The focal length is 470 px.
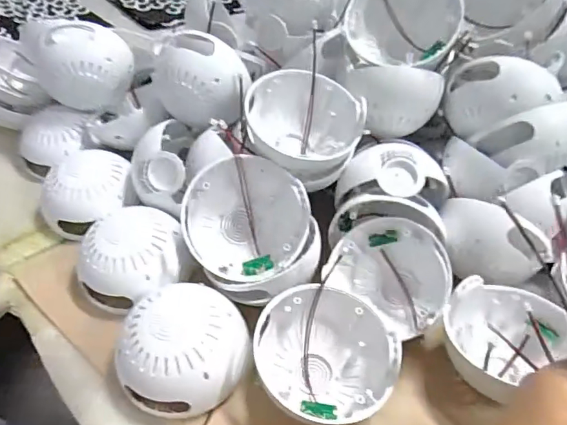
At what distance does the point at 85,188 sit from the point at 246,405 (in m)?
0.288

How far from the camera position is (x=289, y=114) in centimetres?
51.4

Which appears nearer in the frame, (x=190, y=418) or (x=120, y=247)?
(x=190, y=418)

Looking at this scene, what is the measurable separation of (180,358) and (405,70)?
1.113 ft

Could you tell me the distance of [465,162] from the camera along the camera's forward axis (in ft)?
1.594

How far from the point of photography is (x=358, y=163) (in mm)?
482

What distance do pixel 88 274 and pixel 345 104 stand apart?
0.308m

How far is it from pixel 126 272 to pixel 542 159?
1.344 ft

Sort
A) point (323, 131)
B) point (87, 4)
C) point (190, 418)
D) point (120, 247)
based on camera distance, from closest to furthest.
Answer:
point (190, 418) < point (120, 247) < point (323, 131) < point (87, 4)

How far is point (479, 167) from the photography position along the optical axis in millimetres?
474

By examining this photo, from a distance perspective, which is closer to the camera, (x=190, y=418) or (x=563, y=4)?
(x=190, y=418)

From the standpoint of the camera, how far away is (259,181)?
483mm

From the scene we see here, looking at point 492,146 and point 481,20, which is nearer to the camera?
point 492,146

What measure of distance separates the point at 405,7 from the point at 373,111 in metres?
0.120

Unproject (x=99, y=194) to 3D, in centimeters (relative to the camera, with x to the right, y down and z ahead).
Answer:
(-20.0, -1.9, 51.5)

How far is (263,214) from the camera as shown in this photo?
483 millimetres

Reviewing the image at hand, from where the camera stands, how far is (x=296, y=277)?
43.3cm

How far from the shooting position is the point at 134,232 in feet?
1.504

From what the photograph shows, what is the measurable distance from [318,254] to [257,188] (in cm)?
9.4

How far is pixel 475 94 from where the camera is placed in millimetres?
481

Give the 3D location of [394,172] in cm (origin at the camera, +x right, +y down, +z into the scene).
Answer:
(10.8, -3.9, 45.9)

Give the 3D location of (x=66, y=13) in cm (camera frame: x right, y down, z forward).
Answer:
(-42.1, -38.6, 91.9)

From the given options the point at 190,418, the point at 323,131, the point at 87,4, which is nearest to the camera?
the point at 190,418
